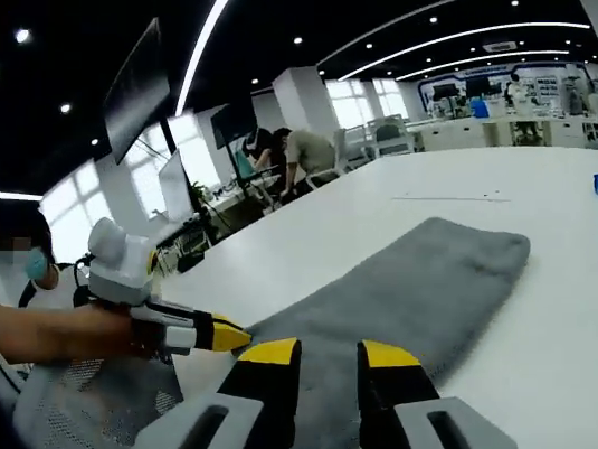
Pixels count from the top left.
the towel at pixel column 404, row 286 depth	23.3 cm
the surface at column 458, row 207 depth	37.9 cm
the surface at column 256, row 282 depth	40.7 cm
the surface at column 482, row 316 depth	14.9 cm
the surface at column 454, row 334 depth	14.8 cm
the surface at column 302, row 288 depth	34.1 cm
